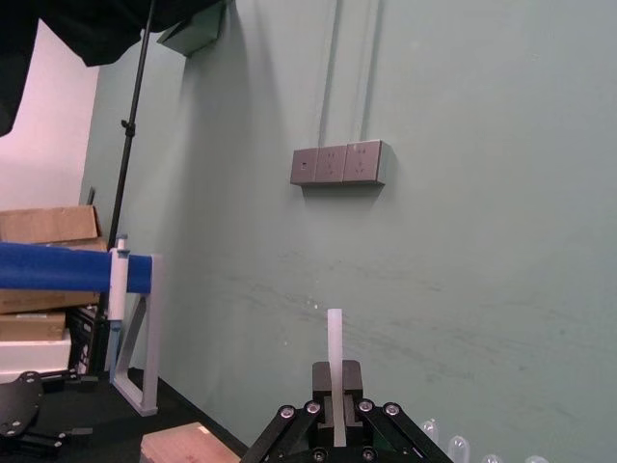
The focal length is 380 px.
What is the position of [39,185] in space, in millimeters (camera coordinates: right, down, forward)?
(-1682, -320, 2314)

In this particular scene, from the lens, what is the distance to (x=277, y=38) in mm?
1140

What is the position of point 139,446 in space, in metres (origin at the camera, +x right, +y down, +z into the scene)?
(-0.259, 0.313, 0.564)

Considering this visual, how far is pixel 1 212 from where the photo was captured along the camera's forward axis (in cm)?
155.1

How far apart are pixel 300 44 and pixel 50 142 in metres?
2.028

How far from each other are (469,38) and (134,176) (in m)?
1.591

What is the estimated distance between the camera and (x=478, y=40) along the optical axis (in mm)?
701

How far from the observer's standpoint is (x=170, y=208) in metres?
1.500

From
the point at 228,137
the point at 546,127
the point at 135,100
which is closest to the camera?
the point at 546,127

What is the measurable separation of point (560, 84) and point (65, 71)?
2.707m

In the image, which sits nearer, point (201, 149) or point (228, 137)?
point (228, 137)

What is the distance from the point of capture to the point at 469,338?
2.144 feet

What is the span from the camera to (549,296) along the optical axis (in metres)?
0.579

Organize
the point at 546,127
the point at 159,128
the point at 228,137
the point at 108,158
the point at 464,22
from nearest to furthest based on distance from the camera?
the point at 546,127
the point at 464,22
the point at 228,137
the point at 159,128
the point at 108,158

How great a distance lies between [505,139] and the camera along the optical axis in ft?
2.131

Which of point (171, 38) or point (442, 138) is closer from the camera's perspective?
point (442, 138)

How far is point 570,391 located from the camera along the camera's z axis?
0.546m

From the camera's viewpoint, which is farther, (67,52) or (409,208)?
(67,52)

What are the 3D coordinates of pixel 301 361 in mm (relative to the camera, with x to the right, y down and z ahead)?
(-27, 299, 918)

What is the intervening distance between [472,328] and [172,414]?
550 millimetres

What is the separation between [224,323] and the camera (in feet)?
3.804

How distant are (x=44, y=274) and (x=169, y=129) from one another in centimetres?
114.9

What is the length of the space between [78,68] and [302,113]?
6.937ft
